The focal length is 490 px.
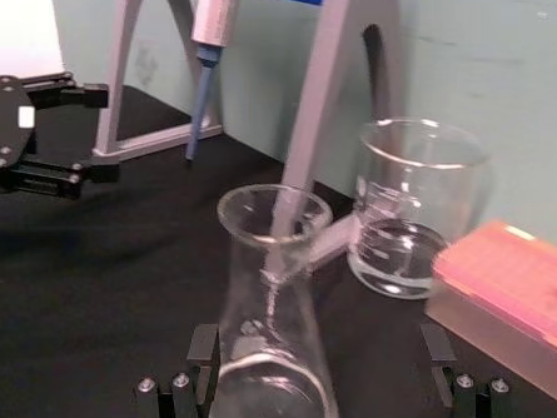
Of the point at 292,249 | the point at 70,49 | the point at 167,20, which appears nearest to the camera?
the point at 292,249

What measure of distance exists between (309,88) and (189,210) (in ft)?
0.644

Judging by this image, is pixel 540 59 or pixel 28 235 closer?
pixel 540 59

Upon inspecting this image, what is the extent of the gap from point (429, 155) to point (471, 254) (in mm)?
93

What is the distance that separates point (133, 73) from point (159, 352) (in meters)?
0.598

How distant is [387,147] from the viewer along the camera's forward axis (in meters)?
0.405

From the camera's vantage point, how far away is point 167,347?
33.0 centimetres

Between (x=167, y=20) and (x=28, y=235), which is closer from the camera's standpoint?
(x=28, y=235)

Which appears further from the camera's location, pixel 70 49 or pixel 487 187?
pixel 70 49

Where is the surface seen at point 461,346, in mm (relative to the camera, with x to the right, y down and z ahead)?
(128, 96, 344)

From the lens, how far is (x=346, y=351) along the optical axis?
1.102 feet

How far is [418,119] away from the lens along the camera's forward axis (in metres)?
0.398

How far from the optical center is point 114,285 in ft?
1.248

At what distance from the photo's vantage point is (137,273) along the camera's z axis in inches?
15.55

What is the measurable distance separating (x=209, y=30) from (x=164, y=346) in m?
0.235

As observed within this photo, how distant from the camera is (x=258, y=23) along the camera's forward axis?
0.547 meters

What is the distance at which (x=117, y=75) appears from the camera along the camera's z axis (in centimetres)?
52.3

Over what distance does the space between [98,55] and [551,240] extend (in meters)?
0.801

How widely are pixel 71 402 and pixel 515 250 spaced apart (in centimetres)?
30.8

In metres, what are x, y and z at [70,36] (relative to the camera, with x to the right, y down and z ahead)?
(-0.405, -0.337, 0.955)

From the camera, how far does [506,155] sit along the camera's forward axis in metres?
0.381

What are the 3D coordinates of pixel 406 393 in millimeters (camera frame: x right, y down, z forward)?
(79, 114, 308)

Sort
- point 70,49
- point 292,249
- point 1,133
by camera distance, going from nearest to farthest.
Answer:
point 292,249
point 1,133
point 70,49
